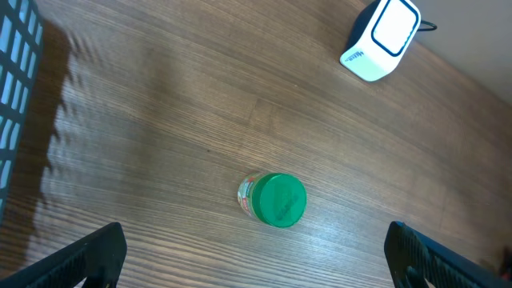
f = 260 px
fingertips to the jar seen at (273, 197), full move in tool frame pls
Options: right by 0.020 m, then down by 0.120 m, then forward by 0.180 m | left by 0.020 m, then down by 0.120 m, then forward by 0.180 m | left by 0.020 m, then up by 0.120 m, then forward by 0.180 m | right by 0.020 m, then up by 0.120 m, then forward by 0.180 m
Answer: right by 0.020 m, then down by 0.120 m, then forward by 0.180 m
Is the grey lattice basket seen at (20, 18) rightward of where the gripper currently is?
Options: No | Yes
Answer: No
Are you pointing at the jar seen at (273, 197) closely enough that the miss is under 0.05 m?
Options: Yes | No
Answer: No
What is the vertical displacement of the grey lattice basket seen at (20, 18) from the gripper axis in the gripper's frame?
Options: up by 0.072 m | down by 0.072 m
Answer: up by 0.072 m
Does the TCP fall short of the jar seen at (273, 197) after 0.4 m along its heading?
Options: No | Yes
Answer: No
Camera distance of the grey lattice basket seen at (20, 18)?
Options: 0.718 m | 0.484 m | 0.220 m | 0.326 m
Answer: 0.220 m
